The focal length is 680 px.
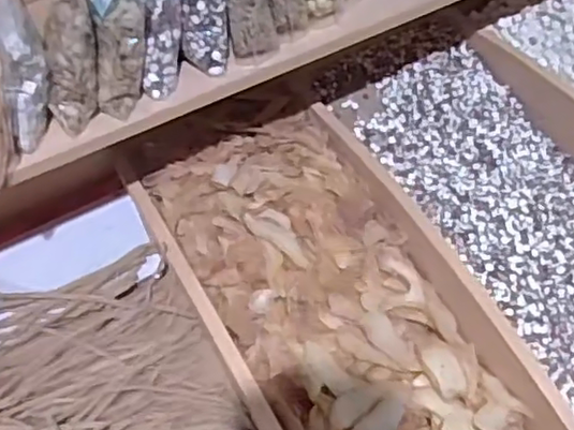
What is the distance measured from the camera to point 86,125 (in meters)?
0.629

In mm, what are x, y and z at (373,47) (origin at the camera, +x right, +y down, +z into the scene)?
(120, -231, 921)

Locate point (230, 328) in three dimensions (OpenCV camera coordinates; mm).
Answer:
(-59, 119, 715)

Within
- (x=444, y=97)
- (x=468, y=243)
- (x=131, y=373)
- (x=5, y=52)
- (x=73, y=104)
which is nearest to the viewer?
(x=5, y=52)

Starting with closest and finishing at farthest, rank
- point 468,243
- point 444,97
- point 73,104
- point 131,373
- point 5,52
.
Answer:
point 5,52 → point 73,104 → point 131,373 → point 468,243 → point 444,97

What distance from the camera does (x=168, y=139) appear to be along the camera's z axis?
0.838 meters

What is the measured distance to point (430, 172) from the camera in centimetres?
82.0

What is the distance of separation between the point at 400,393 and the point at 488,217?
23.7 centimetres

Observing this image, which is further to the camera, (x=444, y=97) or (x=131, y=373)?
(x=444, y=97)

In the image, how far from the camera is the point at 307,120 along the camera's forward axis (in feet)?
2.746

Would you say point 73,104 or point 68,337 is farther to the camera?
point 68,337

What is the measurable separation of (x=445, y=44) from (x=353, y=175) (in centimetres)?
26.6

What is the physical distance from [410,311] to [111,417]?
1.043 feet

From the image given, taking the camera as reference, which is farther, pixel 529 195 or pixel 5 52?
pixel 529 195

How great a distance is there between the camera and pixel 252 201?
77.4cm

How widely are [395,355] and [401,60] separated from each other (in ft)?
1.382

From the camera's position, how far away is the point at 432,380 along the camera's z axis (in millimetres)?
666

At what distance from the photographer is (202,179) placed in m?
0.780

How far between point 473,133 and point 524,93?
107mm

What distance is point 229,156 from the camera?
0.794 meters

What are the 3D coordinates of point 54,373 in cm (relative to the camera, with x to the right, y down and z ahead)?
(-23.2, 15.9, 70.0)

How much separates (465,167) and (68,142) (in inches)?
17.65

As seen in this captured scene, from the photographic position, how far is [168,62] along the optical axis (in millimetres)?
633
